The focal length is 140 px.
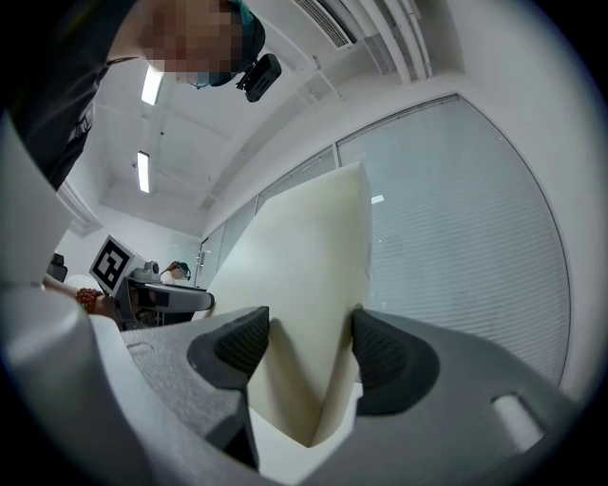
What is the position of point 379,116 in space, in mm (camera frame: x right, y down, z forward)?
(585, -983, 867)

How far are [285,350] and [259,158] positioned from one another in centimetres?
261.5

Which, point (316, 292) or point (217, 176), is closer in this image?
point (316, 292)

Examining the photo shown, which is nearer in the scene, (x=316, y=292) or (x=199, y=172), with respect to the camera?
(x=316, y=292)

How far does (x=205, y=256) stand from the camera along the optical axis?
2819 millimetres

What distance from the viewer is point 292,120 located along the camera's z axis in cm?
179.9

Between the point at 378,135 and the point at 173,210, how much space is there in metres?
4.659

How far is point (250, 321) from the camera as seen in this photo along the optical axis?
73 millimetres

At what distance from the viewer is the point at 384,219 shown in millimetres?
695

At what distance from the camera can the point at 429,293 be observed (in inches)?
18.51

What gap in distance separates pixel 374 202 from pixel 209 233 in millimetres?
3455

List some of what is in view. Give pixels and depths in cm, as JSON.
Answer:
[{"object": "slab", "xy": [310, 266], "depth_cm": 11.7}]

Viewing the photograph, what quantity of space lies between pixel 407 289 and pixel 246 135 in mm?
2711

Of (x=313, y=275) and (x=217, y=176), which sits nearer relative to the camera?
(x=313, y=275)

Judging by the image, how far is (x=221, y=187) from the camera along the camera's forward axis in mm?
3059

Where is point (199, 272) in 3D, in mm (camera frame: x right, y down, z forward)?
(-2531, 809, 2926)

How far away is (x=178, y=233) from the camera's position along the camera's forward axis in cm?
305.9

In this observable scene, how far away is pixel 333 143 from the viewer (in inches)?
43.32
